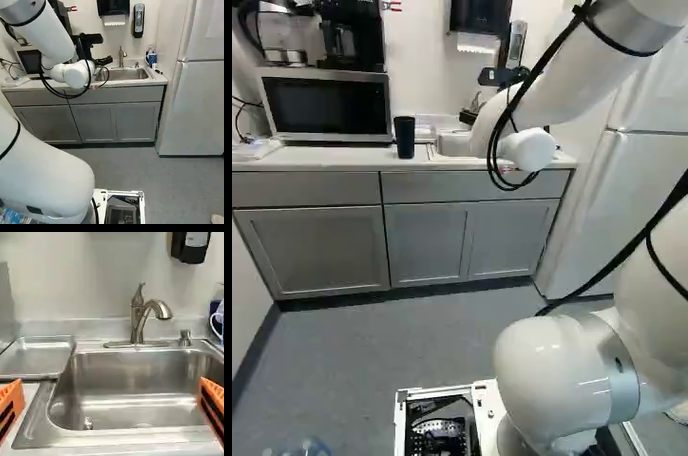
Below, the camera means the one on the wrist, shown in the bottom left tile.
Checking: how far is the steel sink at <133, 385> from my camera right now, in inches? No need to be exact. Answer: 35 in
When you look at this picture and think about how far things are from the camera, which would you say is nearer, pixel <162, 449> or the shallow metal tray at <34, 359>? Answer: pixel <162, 449>
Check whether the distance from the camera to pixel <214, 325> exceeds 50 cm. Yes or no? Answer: yes
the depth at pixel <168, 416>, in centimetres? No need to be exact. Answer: 82 cm
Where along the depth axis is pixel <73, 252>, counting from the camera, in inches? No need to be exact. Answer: 33 in
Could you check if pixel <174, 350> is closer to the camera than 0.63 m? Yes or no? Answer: no
